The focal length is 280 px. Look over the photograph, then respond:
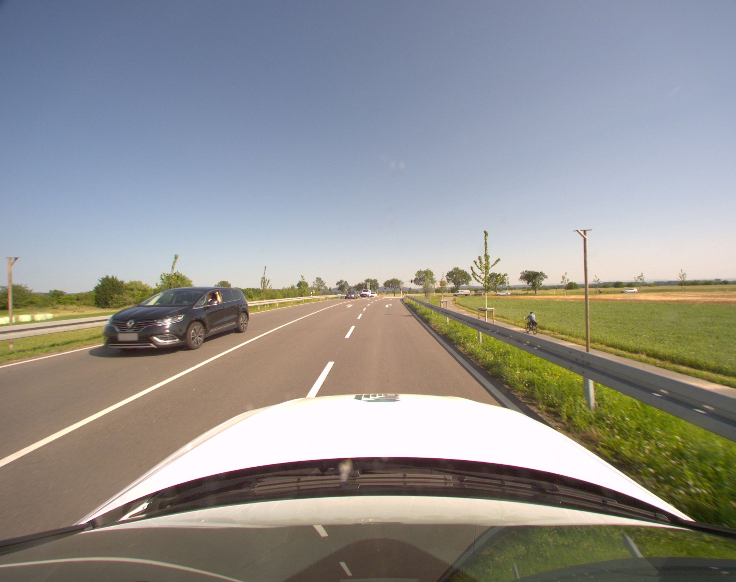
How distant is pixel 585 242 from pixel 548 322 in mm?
20503

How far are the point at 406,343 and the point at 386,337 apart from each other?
1.19 m

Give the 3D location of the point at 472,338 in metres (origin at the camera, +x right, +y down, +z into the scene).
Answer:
(2.82, 1.38, 7.81)

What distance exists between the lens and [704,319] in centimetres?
2360

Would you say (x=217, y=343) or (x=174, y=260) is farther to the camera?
(x=174, y=260)

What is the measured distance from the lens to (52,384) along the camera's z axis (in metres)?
4.58

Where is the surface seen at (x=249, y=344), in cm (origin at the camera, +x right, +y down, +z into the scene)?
(-354, 155, 788)

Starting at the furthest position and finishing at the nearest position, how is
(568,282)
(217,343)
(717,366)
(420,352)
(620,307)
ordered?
(568,282) > (620,307) > (717,366) > (217,343) > (420,352)

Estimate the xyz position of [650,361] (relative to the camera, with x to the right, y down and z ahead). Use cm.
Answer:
(1266, 326, 1259)

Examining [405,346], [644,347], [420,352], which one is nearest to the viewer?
[420,352]

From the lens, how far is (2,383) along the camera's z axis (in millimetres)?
4678

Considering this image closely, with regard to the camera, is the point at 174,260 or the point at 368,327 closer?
the point at 368,327

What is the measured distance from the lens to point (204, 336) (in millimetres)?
7741

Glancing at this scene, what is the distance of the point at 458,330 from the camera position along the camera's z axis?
29.4 ft

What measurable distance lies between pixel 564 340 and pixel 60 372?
22798 mm

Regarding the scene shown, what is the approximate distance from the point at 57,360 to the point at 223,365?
407 centimetres

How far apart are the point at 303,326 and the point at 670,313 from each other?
122 feet

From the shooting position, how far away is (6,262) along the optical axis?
9.47 m

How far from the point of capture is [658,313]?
30.0 m

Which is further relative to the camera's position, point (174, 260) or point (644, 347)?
point (174, 260)

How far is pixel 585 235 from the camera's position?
7574 millimetres

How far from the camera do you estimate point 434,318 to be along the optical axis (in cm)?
1346

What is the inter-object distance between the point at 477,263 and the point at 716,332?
17.4 m
